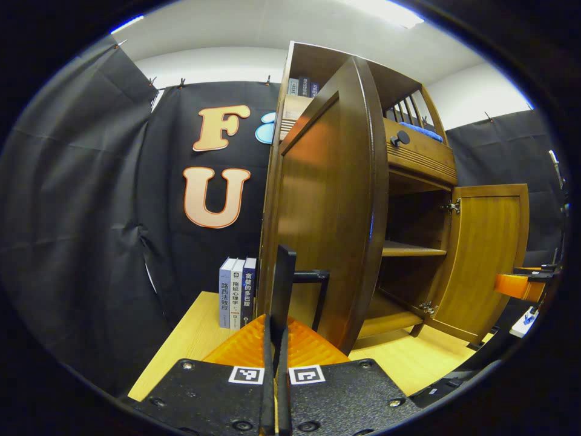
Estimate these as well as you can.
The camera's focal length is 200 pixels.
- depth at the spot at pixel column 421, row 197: 24.3 inches
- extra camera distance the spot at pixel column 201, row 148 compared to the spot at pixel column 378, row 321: 11.1 inches
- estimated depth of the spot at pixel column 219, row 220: 34.2 inches
